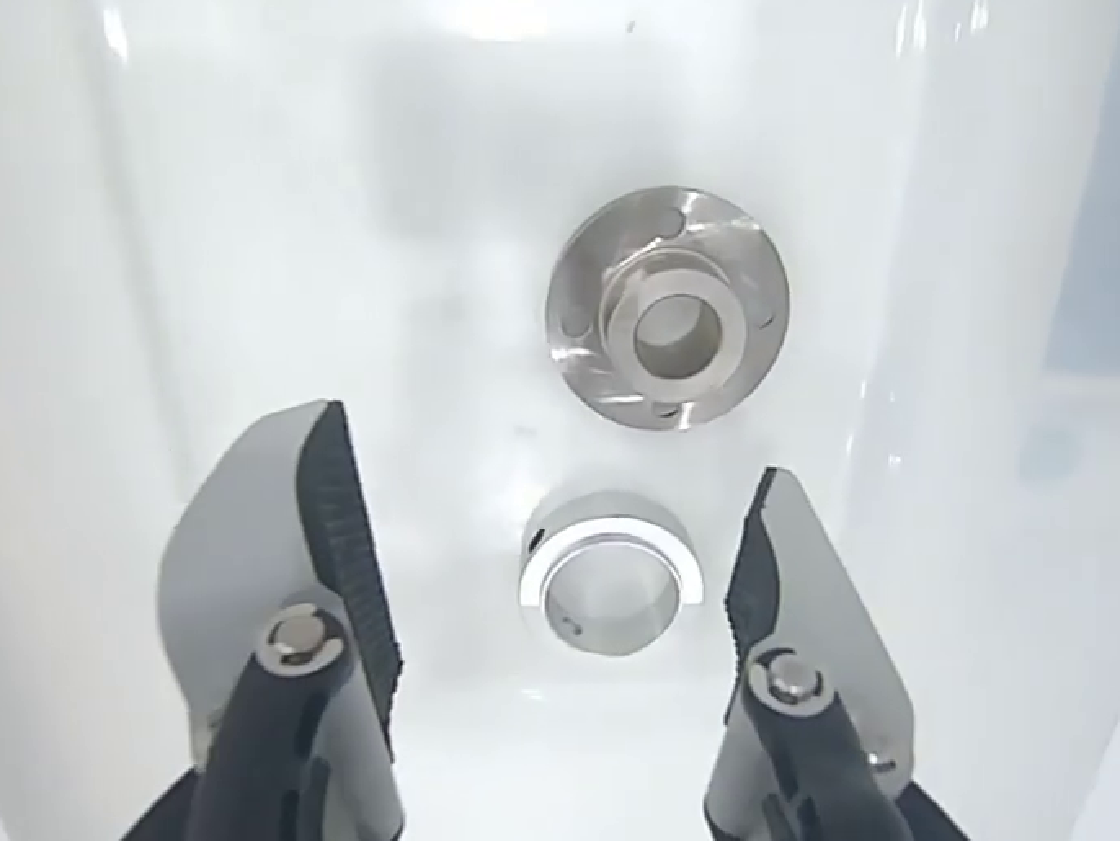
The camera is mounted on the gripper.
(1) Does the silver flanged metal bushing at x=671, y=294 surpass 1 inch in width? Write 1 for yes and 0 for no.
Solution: 1
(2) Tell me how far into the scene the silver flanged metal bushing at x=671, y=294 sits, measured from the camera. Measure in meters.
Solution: Its depth is about 0.16 meters.
